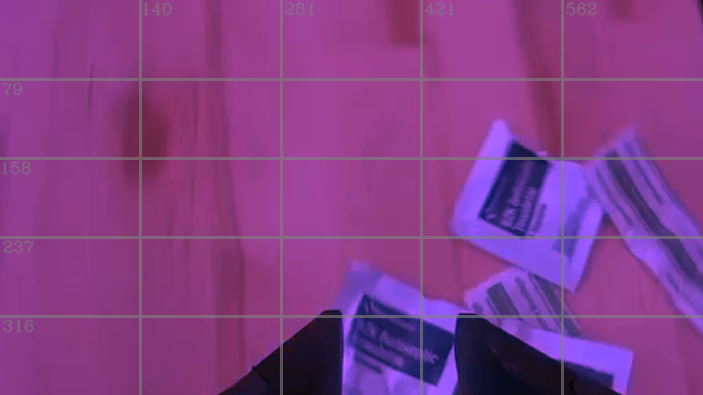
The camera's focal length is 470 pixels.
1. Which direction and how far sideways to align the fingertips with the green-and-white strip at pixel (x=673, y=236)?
11.6 cm right.
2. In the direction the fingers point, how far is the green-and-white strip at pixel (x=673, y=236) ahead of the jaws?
Approximately 8.5 cm.
